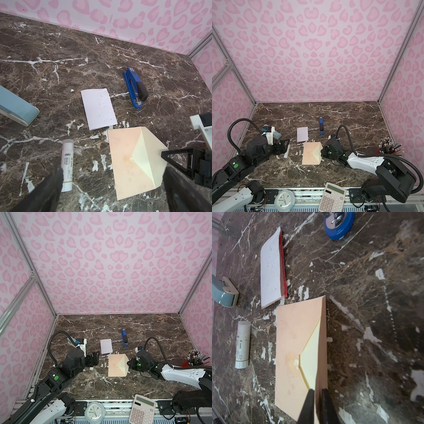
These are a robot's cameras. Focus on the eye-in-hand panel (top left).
How much is the width of the letter seen at (98, 108)?
A: 15.0 cm
B: 26.5 cm
C: 46.7 cm
D: 8.5 cm
D
Estimate the distance that separates the white glue stick seen at (67, 165) and the letter seen at (98, 108).
A: 67.0 cm
B: 26.0 cm
C: 16.2 cm
D: 41.7 cm
C
Which of these two is further from the camera: the white glue stick seen at (67, 165), the letter seen at (98, 108)?
A: the white glue stick
B: the letter
B
From the image, estimate how long the letter seen at (98, 108) really is.
A: 12.1 cm
B: 37.7 cm
C: 66.4 cm
D: 21.4 cm
A
